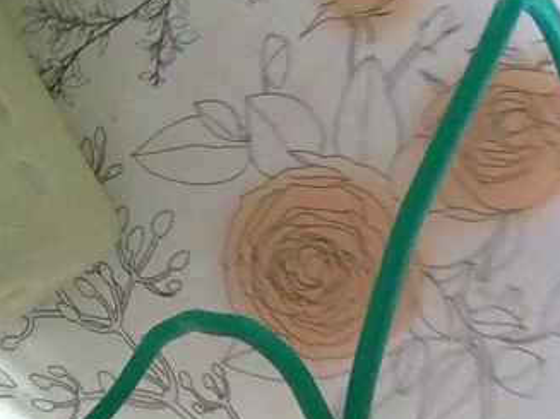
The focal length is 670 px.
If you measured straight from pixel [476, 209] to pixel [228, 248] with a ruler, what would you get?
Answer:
about 2 in
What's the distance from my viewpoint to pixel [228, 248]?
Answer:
about 5 in
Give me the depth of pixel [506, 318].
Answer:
about 5 in
